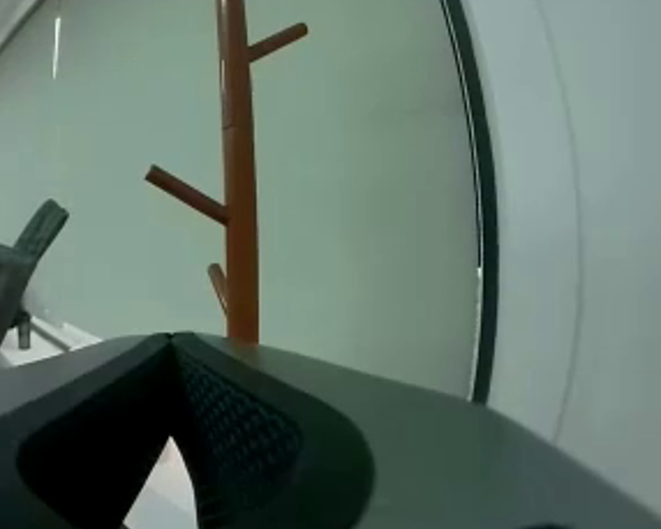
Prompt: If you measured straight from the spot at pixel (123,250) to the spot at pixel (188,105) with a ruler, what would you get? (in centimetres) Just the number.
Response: 57.8

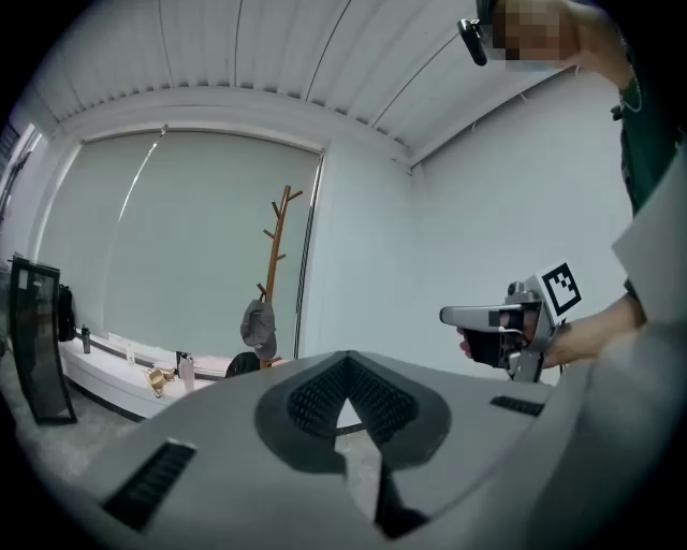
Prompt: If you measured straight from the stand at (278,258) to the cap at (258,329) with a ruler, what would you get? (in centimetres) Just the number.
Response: 34.2

